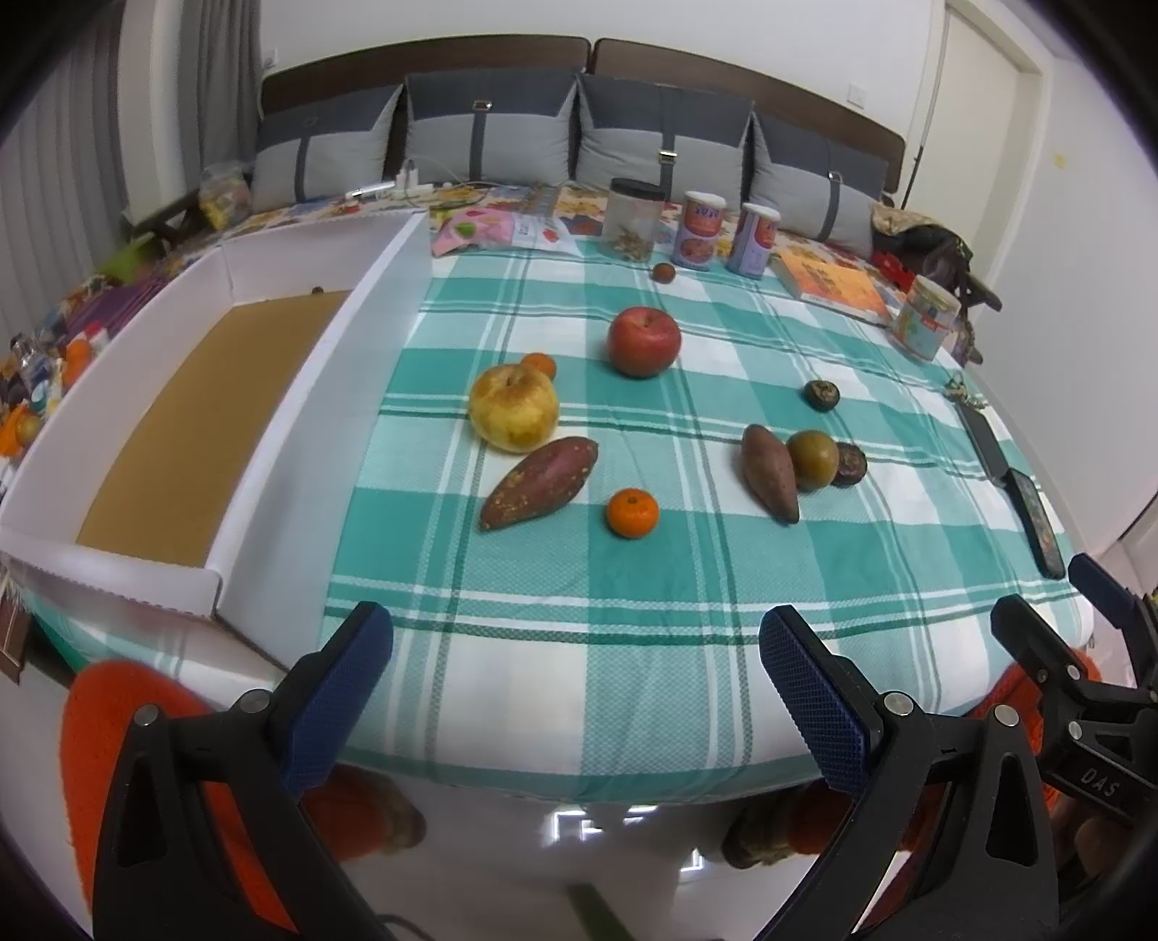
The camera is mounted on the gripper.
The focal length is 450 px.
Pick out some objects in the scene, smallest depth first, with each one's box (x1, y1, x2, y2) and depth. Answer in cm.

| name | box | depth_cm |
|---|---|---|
| purple sweet potato | [480, 436, 598, 531] | 27.8 |
| yellow apple | [468, 363, 559, 453] | 29.8 |
| purple sweet potato | [741, 424, 800, 524] | 30.9 |
| brownish green round fruit | [787, 430, 840, 491] | 31.1 |
| red apple | [607, 306, 682, 378] | 37.4 |
| white purple can | [672, 191, 727, 270] | 55.4 |
| clear plastic jar | [599, 177, 665, 262] | 55.8 |
| white purple can | [726, 203, 780, 280] | 59.2 |
| orange book | [772, 248, 892, 327] | 62.3 |
| gray pillow | [252, 85, 402, 211] | 100.6 |
| gray pillow | [406, 68, 576, 185] | 104.5 |
| gray pillow | [576, 75, 753, 208] | 107.6 |
| gray pillow | [750, 114, 887, 258] | 111.1 |

